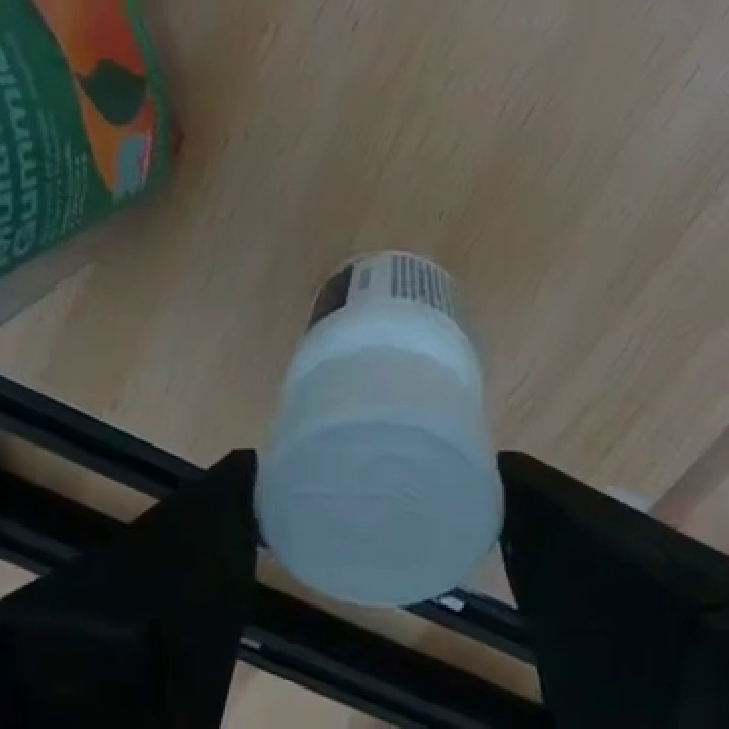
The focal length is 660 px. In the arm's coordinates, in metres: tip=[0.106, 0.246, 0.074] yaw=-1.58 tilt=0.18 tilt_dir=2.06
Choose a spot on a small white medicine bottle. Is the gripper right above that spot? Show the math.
Small white medicine bottle: pixel (375, 456)
Spot straight below the gripper: (391, 484)
Offset right in the picture: about -0.001 m
Offset up in the picture: about 0.016 m
Picture right, in the arm's axes = (cos(yaw), sin(yaw)) = (cos(-1.58), sin(-1.58)) = (-0.009, -1.000)
Picture up, in the arm's axes = (-sin(yaw), cos(yaw)) = (1.000, -0.009)
Move = offset right * picture right + offset up * picture up = -0.001 * (-0.009, -1.000) + 0.016 * (1.000, -0.009) = (0.016, 0.001) m
New position = tip + move = (0.106, 0.246) + (0.016, 0.001) = (0.122, 0.247) m
Length of the move = sqrt(0.016^2 + 0.001^2) = 0.016 m
Lined up (within 0.02 m)? 0.016 < 0.02, so yes
